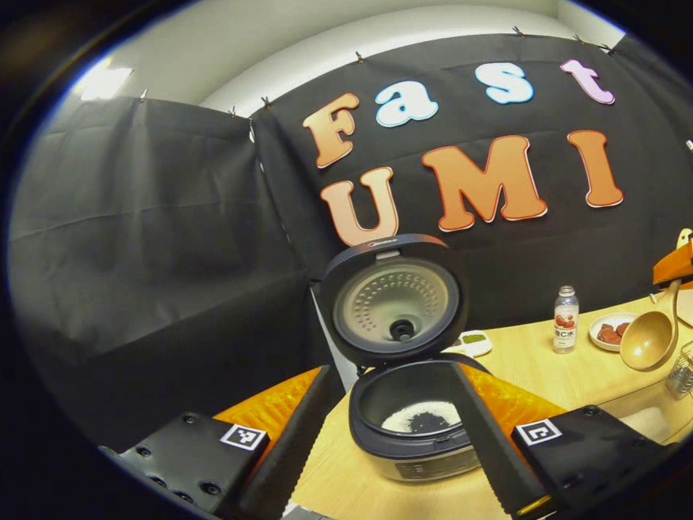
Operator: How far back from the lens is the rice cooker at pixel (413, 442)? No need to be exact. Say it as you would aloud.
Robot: Twenty-two centimetres.
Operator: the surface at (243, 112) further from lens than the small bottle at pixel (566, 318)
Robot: Yes.
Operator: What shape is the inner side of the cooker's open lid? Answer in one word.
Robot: Round
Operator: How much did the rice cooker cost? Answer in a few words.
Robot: Can't tell from the photo
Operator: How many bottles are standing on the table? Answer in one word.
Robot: One
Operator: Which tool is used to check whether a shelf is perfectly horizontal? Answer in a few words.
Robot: A spirit level
